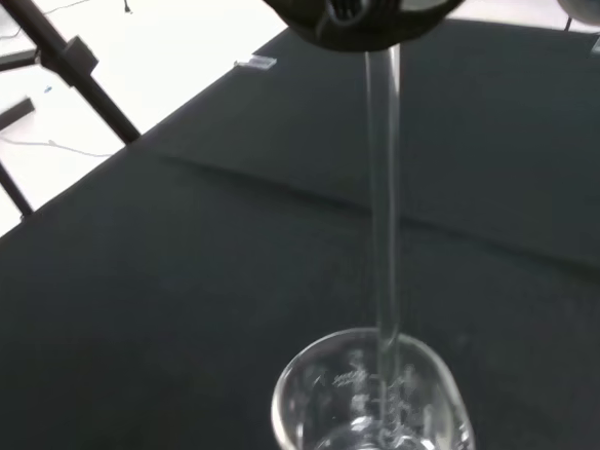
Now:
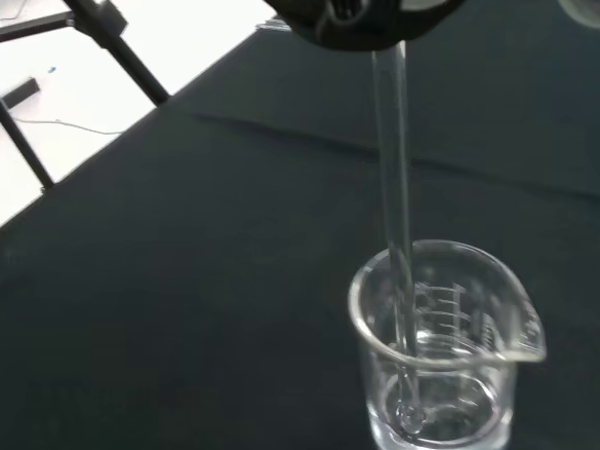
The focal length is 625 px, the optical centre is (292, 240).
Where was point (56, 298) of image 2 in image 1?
out of view
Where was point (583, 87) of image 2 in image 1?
[556, 143]
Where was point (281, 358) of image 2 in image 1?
[221, 433]
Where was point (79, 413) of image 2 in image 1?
out of view
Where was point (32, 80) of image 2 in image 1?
[27, 100]
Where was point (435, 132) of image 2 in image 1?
[403, 185]
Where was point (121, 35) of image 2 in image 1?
[91, 73]
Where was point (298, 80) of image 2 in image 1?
[270, 124]
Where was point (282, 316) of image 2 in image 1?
[227, 385]
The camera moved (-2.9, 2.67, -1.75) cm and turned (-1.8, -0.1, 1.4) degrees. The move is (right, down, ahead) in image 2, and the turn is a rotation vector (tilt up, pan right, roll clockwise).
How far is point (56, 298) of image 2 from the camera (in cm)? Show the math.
In image 1: out of view, so can't triangulate
Depth: about 42.7 cm
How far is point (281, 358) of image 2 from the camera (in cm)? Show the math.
In image 1: (221, 433)
Lens distortion: small
Without the rotation = (221, 433) rotated by (1.8, 0.1, -1.4) degrees = (227, 413)
Parallax in y = 413 - 358 = 55 px
Pixels from centre = 413 - 240 = 173 px
Depth = (focal length * move down - pixels from centre * move ahead) / parallax = (625 * 2.67 - 173 * (-1.75)) / 55 = (1668.75 - (-302.75)) / 55 = 1971.5 / 55 = 35.8 cm
